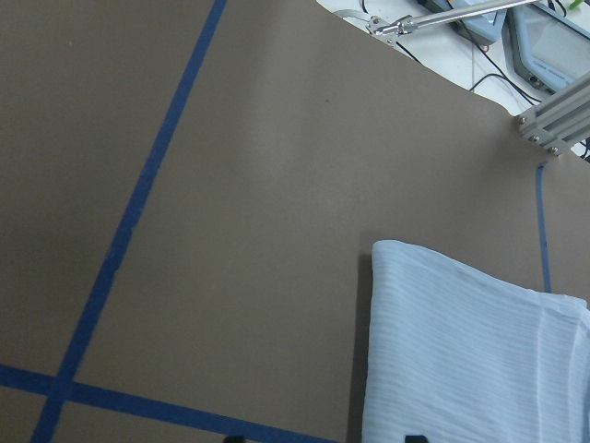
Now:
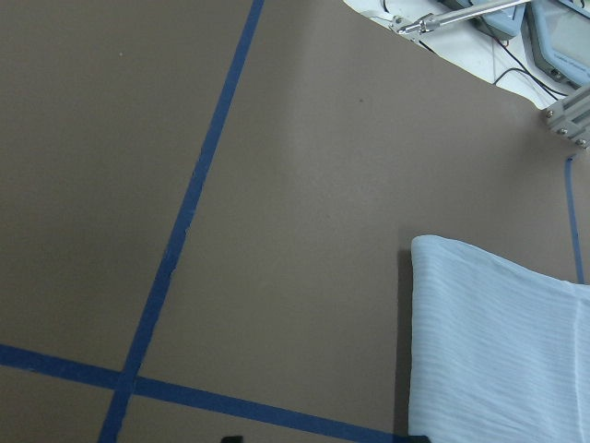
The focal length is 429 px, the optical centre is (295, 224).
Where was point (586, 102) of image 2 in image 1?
[559, 109]
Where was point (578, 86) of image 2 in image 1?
[554, 93]
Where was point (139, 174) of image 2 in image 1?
[86, 171]
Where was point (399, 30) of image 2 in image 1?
[376, 31]
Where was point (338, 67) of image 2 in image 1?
[307, 67]
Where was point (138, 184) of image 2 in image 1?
[85, 180]
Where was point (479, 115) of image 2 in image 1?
[451, 120]
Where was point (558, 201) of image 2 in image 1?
[527, 209]
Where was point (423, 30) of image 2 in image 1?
[401, 32]
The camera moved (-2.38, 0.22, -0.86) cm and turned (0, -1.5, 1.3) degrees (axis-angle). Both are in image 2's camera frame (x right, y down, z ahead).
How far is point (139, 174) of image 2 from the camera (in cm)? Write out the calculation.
In image 1: (86, 171)
Lens distortion: small
Corrected for the turn = (86, 171) rotated by (0, 1.5, -1.3) degrees = (99, 176)
Parallax in x = 99 - 139 = -40 px
Pixels from centre = 99 - 295 = -196 px
Depth = (focal length × move right - pixels from centre × move ahead) / parallax = (429 × (-2.38) - (-196) × (-0.86)) / (-40) = (-1021.02 - 168.56) / (-40) = -1189.58 / (-40) = 29.7 cm
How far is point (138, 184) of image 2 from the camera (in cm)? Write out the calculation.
In image 1: (85, 180)
Lens distortion: small
Corrected for the turn = (85, 180) rotated by (0, 1.5, -1.3) degrees = (98, 185)
Parallax in x = 98 - 138 = -40 px
Pixels from centre = 98 - 295 = -197 px
Depth = (focal length × move right - pixels from centre × move ahead) / parallax = (429 × (-2.38) - (-197) × (-0.86)) / (-40) = (-1021.02 - 169.42) / (-40) = -1190.44 / (-40) = 29.8 cm
